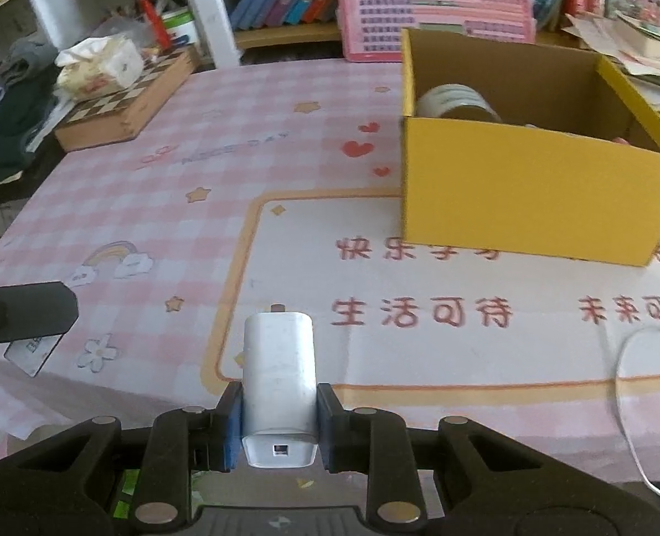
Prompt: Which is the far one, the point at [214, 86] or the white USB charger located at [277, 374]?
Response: The point at [214, 86] is further.

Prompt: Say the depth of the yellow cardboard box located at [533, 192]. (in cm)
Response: Around 27.5 cm.

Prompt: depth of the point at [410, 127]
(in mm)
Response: About 258 mm.

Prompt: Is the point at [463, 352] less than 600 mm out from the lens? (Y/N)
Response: Y

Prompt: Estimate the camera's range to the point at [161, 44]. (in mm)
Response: Roughly 650 mm from the viewpoint.

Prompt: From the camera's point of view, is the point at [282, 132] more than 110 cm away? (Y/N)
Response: N

